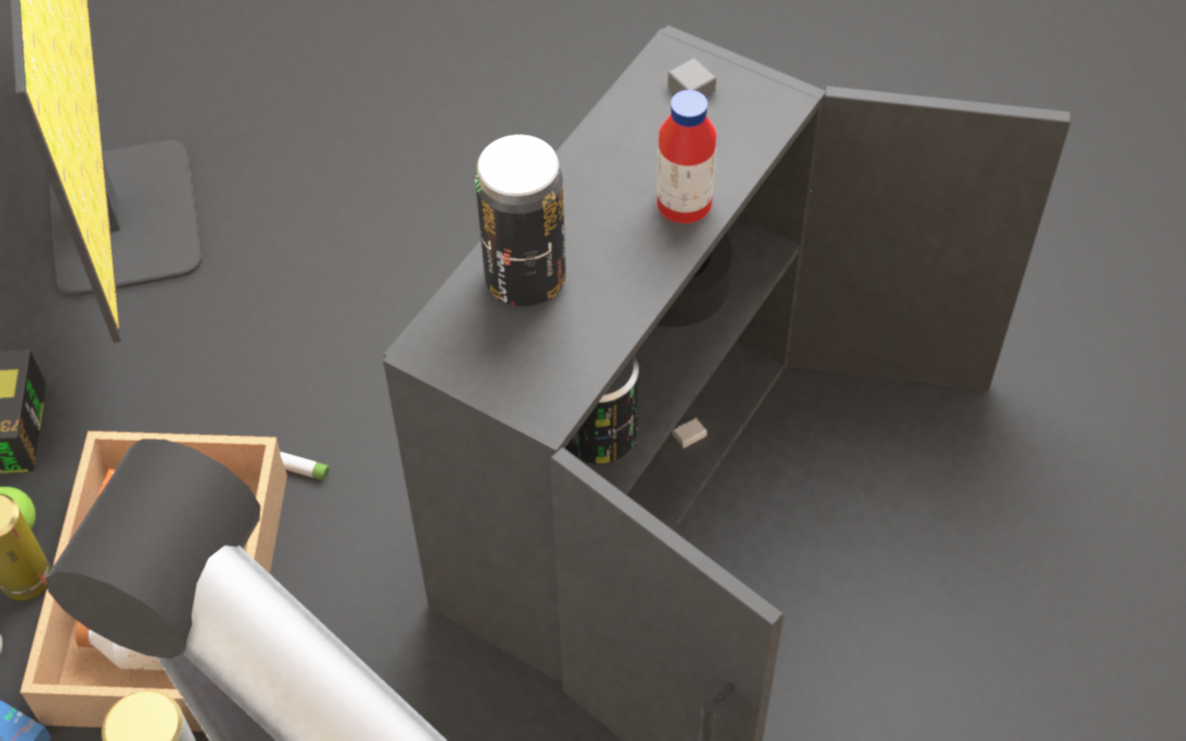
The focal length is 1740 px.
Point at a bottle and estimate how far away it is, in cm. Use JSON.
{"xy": [686, 159], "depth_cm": 146.0}
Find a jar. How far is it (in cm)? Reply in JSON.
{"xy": [522, 220], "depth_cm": 137.7}
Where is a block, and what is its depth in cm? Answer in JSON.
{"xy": [689, 433], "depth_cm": 188.7}
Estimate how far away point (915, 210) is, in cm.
172.2
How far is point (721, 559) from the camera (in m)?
1.82
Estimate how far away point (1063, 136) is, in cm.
160.9
